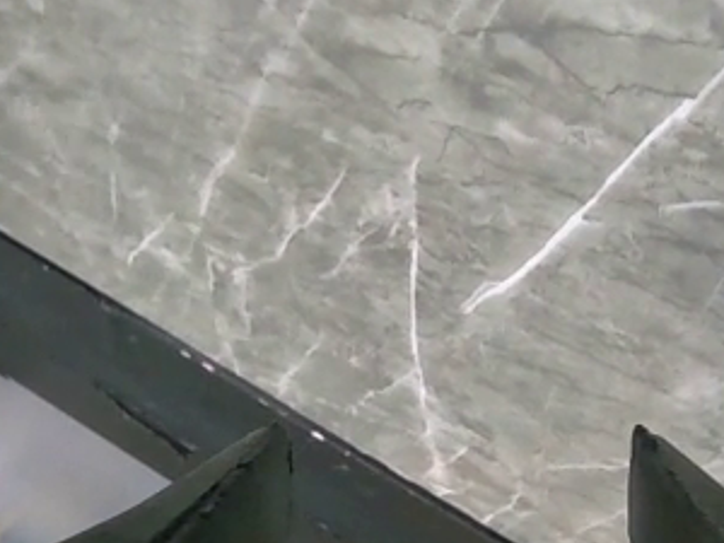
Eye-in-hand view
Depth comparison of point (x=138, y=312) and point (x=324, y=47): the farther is point (x=138, y=312).
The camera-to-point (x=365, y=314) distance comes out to 292 mm.
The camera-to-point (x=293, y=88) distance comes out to 247 mm.
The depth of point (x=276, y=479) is 142 mm.
